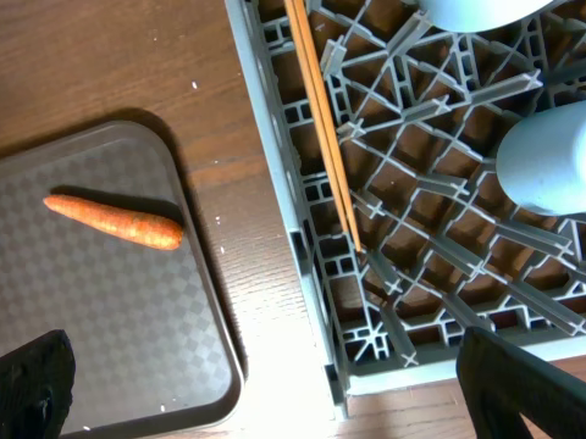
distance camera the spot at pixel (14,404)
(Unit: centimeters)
7.1 cm
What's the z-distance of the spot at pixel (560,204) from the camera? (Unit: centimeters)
25.2 cm
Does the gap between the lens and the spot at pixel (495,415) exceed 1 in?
Yes
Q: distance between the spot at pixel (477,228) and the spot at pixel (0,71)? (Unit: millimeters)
453 mm
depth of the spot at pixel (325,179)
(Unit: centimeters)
33.4 cm
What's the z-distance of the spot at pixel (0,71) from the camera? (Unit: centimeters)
34.4 cm
